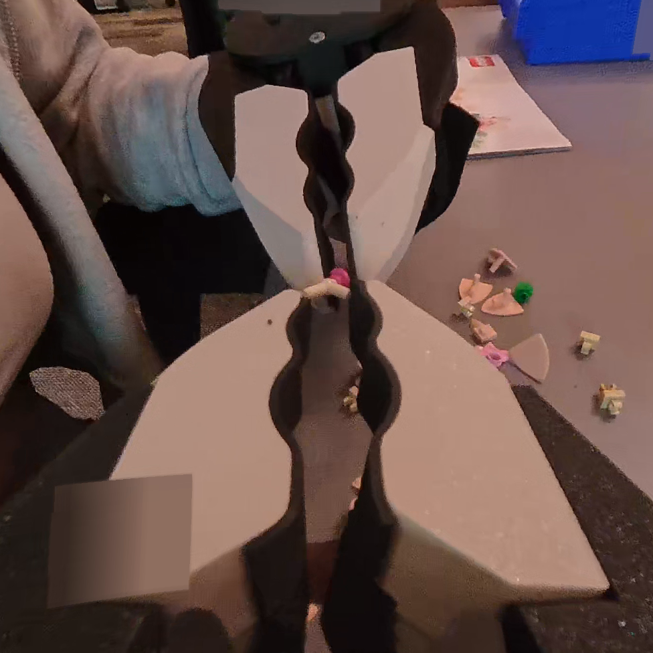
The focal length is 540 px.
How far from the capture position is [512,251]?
0.30 metres

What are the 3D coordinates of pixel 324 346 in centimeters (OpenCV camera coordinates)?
(0.0, 1.0, 25.6)

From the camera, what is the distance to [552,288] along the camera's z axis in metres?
0.27

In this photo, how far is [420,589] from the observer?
6.8 centimetres

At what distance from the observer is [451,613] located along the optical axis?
0.216 feet

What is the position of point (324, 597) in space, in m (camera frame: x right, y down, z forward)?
(0.000, 0.088, 0.172)

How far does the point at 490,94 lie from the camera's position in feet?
1.49

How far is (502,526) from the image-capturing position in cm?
6.9

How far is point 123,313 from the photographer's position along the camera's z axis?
0.34m

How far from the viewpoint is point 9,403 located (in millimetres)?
300

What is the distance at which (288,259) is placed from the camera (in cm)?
15.3
